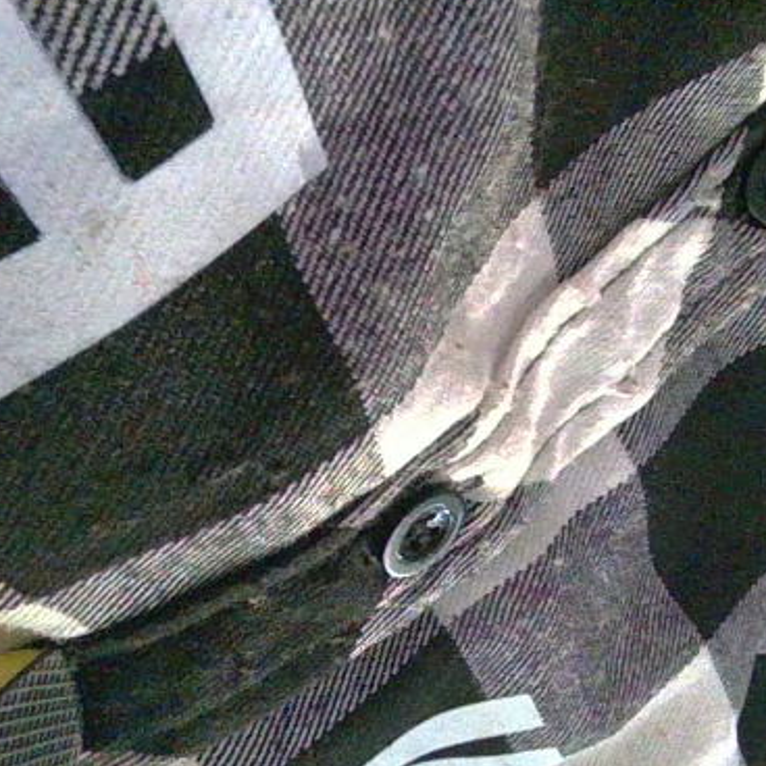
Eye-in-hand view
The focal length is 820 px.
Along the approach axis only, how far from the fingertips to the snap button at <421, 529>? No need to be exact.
Roughly 1 centimeter.
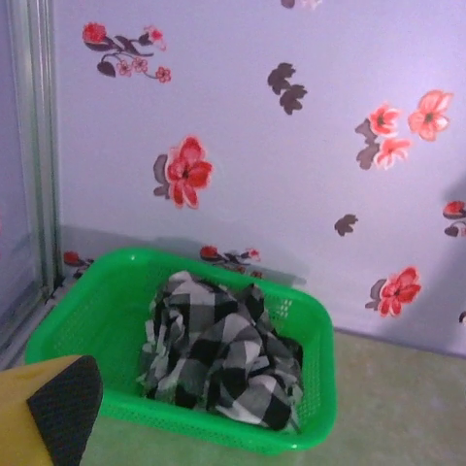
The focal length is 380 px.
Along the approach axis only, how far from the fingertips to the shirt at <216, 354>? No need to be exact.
Roughly 28 centimeters.
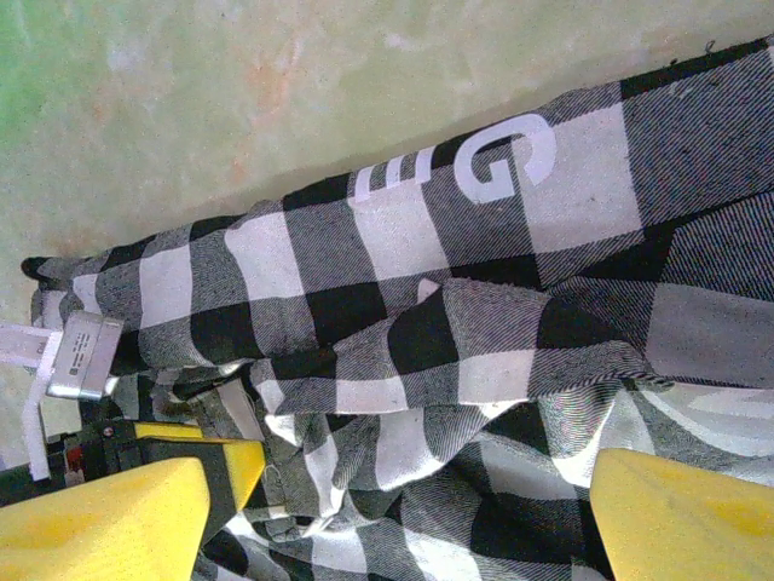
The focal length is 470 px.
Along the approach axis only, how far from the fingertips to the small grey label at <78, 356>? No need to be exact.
Roughly 12 centimeters.
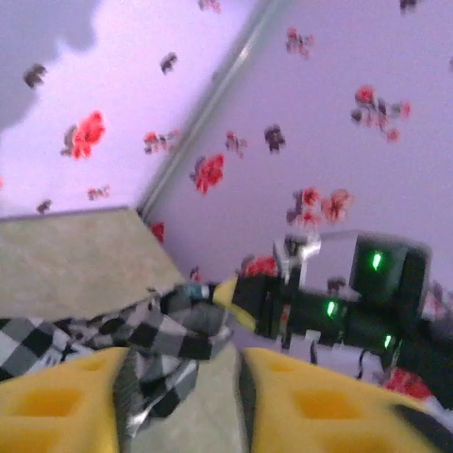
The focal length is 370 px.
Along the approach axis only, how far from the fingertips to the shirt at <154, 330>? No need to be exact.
Roughly 27 centimeters.
